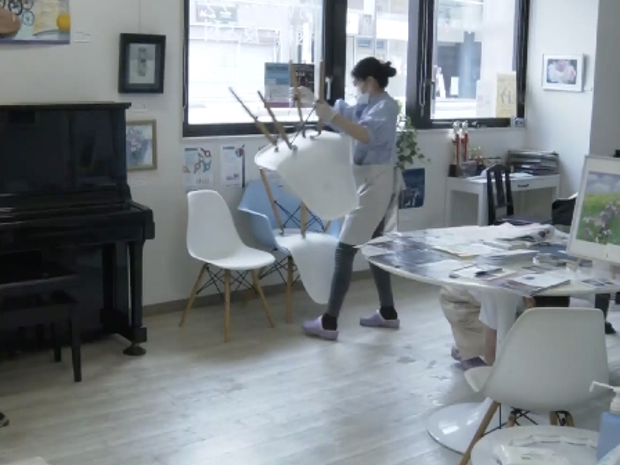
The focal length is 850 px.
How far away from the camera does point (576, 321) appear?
260cm

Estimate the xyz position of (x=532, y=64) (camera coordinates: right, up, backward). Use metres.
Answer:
(1.74, 1.32, -6.78)

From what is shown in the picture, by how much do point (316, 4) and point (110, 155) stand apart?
6.46 feet

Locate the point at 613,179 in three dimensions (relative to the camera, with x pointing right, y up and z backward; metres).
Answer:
(1.04, 0.18, -2.97)

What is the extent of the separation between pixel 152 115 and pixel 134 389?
1629 mm

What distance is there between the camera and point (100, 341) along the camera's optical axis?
4.36 metres

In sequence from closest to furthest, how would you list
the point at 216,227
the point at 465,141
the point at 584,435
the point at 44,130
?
the point at 584,435, the point at 44,130, the point at 216,227, the point at 465,141

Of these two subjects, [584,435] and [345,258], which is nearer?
[584,435]

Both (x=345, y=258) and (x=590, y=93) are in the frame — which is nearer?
(x=345, y=258)

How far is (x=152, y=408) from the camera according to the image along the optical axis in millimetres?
3539

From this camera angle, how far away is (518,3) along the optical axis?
6716mm

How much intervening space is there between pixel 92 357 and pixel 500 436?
2425mm

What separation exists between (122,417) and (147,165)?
5.45ft

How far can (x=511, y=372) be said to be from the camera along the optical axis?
2.65m

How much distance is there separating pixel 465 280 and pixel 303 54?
9.61ft

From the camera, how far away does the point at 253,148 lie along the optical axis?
516 cm

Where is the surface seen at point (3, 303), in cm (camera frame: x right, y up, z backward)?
(-135, -31, -370)

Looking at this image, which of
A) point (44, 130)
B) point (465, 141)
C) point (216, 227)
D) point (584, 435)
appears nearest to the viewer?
point (584, 435)

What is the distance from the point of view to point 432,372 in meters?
4.08

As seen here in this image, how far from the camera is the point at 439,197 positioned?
20.6 feet

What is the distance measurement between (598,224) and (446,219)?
3330 mm

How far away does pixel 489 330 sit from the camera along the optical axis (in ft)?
11.6
